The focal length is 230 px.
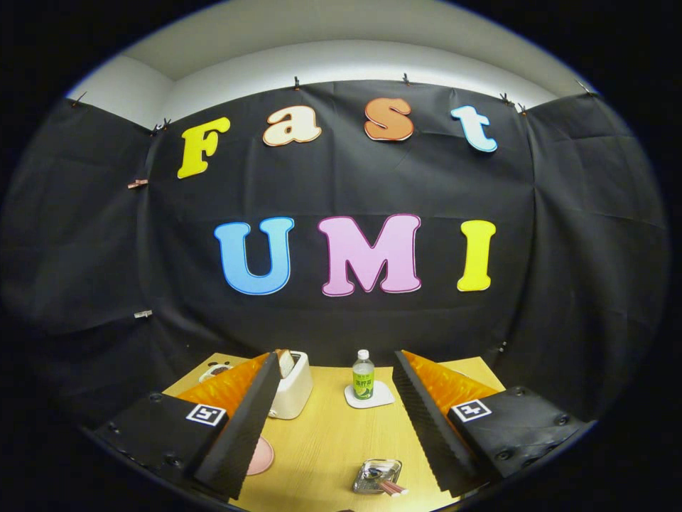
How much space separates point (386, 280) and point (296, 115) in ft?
2.857

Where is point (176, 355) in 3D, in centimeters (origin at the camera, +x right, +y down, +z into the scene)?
(-88.6, 60.4, 90.8)

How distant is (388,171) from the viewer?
0.800 m

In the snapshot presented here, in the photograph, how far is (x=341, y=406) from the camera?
1.854 ft

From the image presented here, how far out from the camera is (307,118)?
81.5cm

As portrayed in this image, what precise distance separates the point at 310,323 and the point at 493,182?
3.276 ft

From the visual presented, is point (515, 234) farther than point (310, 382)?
Yes

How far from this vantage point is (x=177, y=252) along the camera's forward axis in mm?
891

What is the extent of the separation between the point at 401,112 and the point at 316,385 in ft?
4.191

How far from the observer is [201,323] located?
3.021ft

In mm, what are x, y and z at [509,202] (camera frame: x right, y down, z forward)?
(707, -268, 768)

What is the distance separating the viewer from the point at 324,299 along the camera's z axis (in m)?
0.851

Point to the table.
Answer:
(332, 441)

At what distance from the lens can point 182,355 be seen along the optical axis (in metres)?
0.920

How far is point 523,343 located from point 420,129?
1127 millimetres

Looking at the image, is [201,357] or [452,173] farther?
[201,357]

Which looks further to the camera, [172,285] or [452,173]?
[172,285]

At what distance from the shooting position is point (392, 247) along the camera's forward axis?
81.2cm
